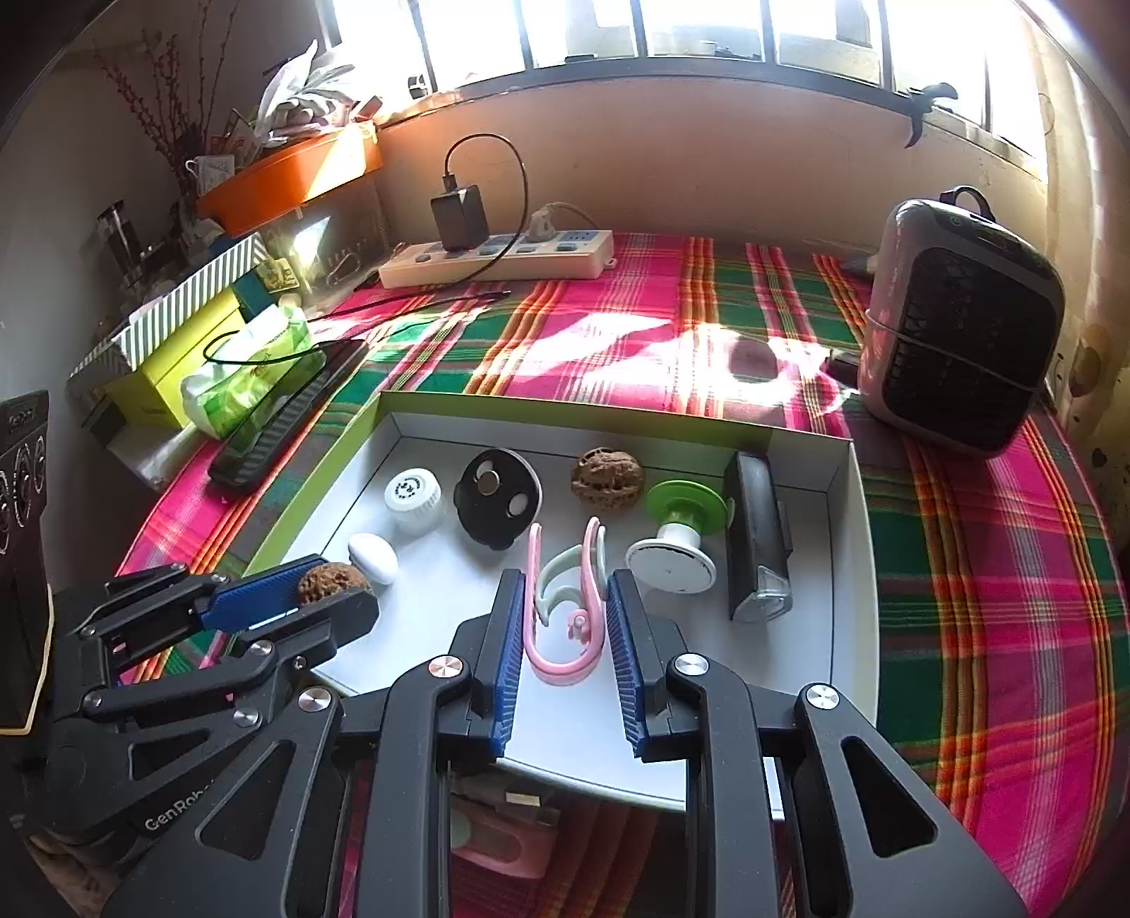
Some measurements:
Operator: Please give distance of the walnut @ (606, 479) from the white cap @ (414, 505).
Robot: about 8.5 cm
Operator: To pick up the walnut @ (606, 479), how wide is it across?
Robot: about 3.0 cm
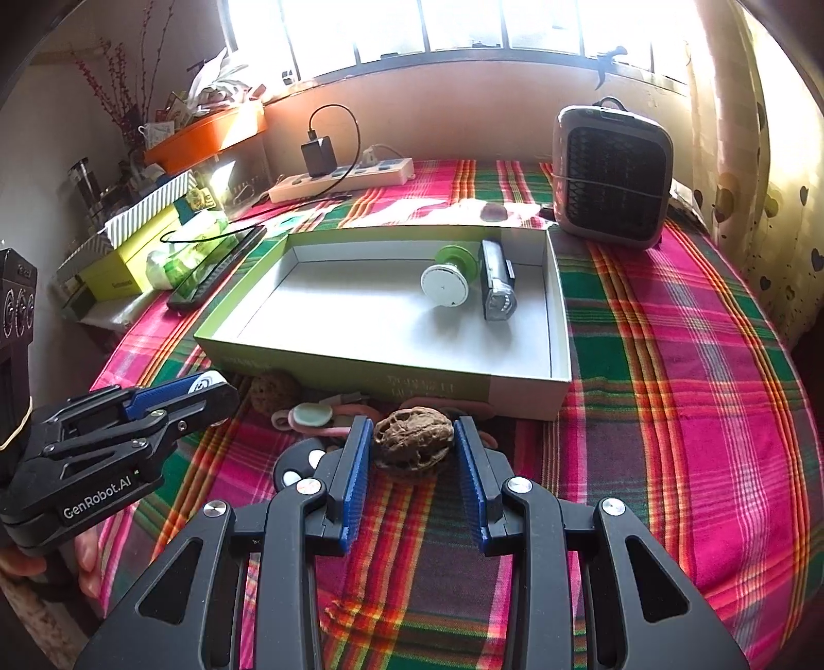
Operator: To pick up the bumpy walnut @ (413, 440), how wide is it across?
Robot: about 2.7 cm
